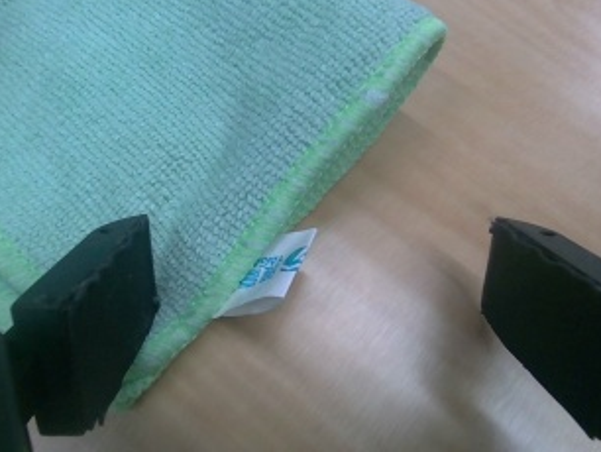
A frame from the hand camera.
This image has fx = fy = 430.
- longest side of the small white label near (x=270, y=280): 2.4 centimeters
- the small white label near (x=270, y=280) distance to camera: 9.1 centimeters
